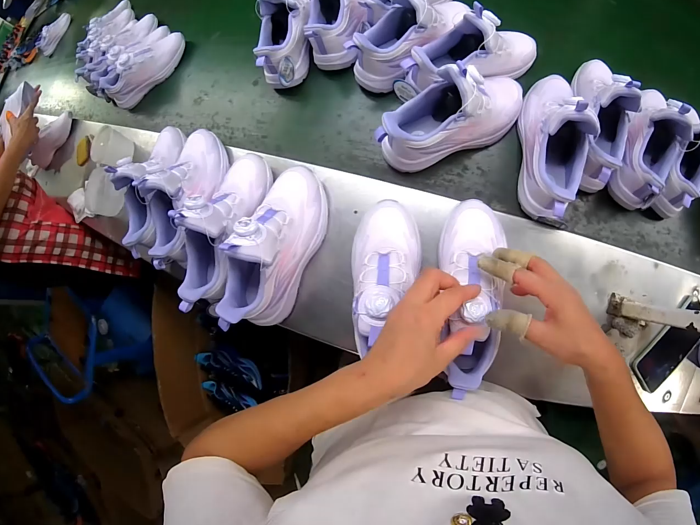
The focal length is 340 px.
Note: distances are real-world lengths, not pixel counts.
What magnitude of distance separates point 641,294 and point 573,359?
0.812ft

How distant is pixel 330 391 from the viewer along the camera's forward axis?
0.272m

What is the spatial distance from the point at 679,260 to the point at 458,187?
395mm

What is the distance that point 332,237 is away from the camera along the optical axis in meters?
0.468

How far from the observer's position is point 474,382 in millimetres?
320

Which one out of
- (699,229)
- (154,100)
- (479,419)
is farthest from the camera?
(154,100)

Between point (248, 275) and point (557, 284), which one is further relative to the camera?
point (248, 275)

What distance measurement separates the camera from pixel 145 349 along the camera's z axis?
3.630 feet

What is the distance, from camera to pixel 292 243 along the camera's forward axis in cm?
42.3

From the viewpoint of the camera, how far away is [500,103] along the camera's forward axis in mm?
394

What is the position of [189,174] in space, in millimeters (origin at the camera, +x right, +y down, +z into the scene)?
(-243, -124, 456)

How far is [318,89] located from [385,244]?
1.008 ft

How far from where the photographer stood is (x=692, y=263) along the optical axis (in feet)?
1.121

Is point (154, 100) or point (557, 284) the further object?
point (154, 100)

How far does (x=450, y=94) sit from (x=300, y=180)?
0.224 meters

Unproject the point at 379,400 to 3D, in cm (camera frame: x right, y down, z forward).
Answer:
(2.1, 11.4, 26.5)

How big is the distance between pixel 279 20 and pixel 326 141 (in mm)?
237

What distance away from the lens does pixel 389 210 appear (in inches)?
15.80

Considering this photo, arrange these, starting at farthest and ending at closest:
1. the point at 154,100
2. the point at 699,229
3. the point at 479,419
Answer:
1. the point at 154,100
2. the point at 699,229
3. the point at 479,419

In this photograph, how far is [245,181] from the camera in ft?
1.463

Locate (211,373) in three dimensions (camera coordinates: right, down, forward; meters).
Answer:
(-0.409, 0.327, 0.899)

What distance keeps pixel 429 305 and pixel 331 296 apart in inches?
8.00
